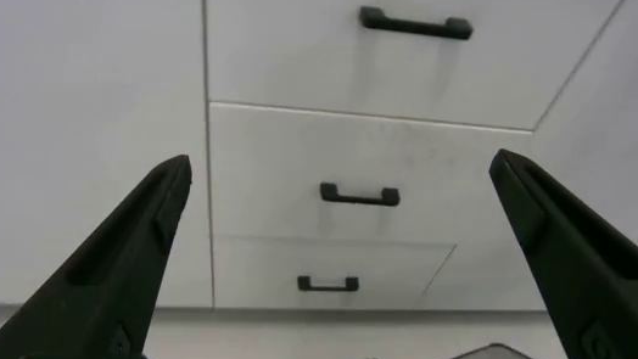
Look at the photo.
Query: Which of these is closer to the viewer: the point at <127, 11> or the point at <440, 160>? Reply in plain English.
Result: The point at <127, 11>, it seems.
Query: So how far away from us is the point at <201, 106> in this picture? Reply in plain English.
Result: I'd say 397mm.
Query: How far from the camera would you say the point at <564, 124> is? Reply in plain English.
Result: Maybe 463mm.
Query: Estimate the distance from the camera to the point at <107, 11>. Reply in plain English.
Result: It's roughly 329mm from the lens.
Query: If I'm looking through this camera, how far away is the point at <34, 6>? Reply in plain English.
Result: Roughly 321mm from the viewpoint.
